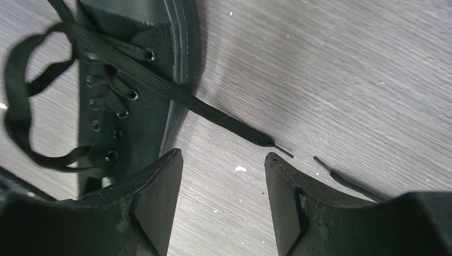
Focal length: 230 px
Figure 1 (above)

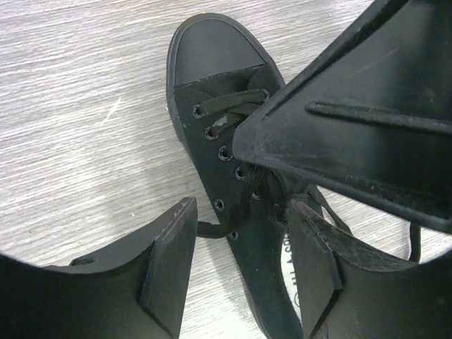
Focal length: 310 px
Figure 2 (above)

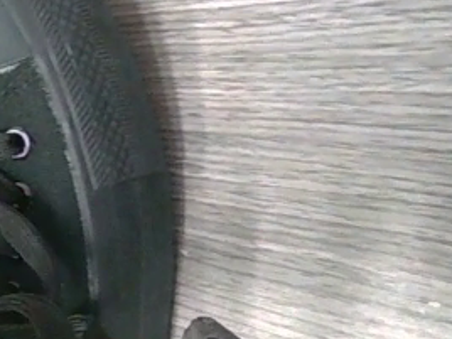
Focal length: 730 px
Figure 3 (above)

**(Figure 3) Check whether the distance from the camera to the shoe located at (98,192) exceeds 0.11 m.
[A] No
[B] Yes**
[B]

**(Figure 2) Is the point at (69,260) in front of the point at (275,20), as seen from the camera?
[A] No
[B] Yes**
[B]

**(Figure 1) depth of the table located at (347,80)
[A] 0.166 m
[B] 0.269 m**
[A]

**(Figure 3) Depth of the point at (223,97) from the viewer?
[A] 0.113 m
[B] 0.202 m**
[B]

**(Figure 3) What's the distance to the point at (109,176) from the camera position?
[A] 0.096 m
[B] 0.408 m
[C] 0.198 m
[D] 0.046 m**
[C]

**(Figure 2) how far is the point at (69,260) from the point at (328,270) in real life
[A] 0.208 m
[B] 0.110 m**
[A]

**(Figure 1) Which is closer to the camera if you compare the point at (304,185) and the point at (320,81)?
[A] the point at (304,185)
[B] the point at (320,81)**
[A]

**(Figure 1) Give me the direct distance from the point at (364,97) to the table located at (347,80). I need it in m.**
0.018 m.

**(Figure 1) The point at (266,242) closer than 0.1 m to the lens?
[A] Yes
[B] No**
[B]

